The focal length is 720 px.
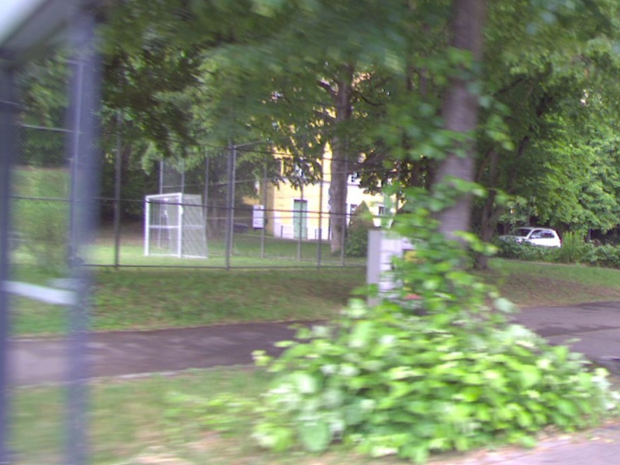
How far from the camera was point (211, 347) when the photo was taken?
342 inches

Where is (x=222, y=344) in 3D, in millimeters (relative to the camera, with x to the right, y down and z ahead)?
(-1044, 1316, 9035)

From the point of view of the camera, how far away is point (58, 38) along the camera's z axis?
11.2 feet

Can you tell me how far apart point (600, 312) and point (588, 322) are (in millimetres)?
1854

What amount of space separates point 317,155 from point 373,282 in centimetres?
1303

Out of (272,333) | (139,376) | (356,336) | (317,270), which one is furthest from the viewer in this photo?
(317,270)

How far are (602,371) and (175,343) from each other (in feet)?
16.3

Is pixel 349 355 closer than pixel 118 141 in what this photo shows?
Yes

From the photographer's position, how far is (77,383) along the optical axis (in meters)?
6.72

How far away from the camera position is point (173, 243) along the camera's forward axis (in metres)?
27.3

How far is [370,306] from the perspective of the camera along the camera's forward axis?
5781 mm

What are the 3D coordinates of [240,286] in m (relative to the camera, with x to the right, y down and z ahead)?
(-1.17, 0.92, 12.93)

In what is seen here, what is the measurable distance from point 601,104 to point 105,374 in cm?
973

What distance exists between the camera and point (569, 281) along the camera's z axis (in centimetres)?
1785

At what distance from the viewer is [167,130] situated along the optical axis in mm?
29525

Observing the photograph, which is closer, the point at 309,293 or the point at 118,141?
the point at 309,293

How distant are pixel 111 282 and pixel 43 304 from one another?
6.08 feet

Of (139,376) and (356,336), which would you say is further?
(139,376)

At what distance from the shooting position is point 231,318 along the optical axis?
36.7 feet

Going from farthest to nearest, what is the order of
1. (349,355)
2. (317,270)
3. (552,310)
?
(317,270) → (552,310) → (349,355)

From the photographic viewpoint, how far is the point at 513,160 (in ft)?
61.9

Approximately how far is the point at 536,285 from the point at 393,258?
12.0m

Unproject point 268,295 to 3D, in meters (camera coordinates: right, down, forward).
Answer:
(-0.68, 1.06, 12.75)
